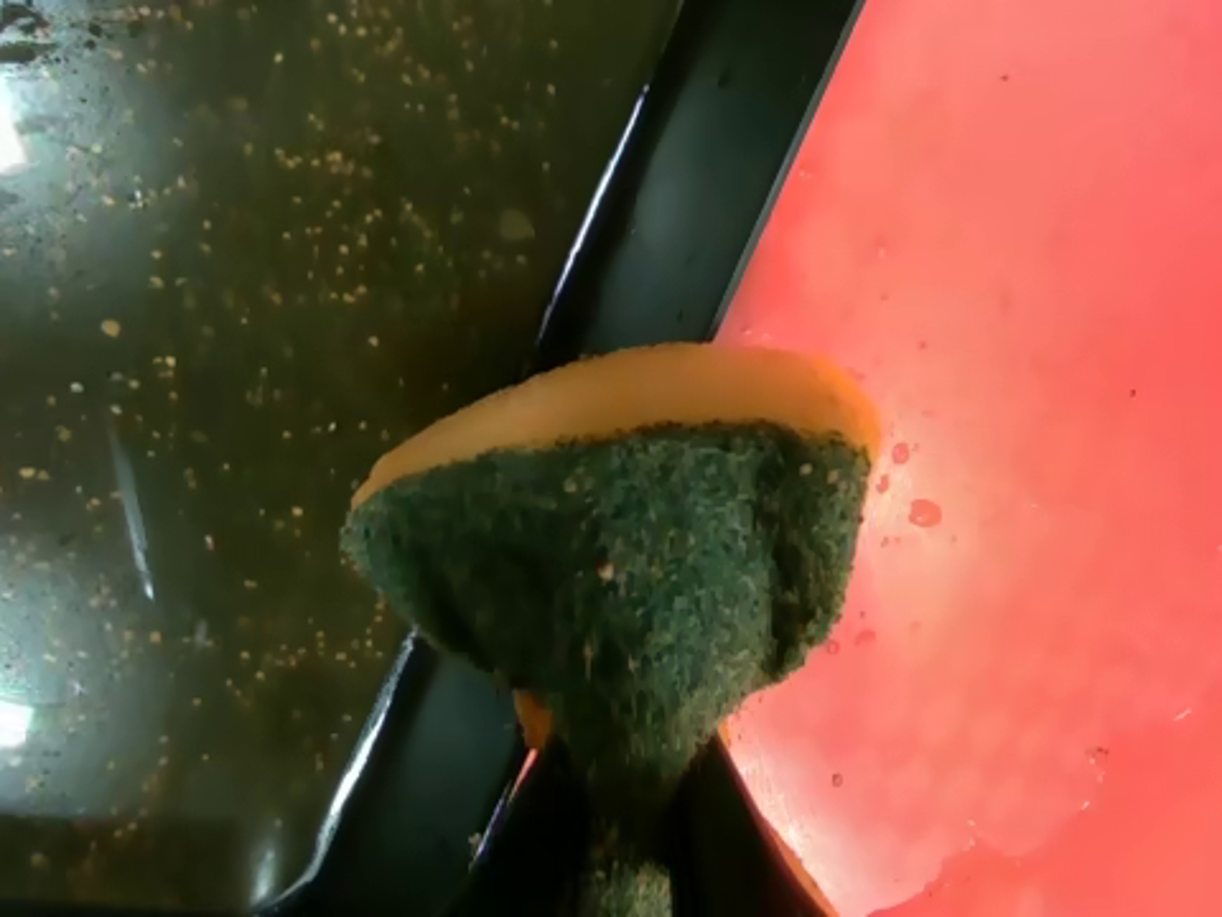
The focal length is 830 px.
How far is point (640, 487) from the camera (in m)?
0.07
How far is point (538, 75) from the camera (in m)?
0.12
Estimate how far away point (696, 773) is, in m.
0.08
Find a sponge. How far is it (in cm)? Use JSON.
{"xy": [599, 533], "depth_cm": 7.5}
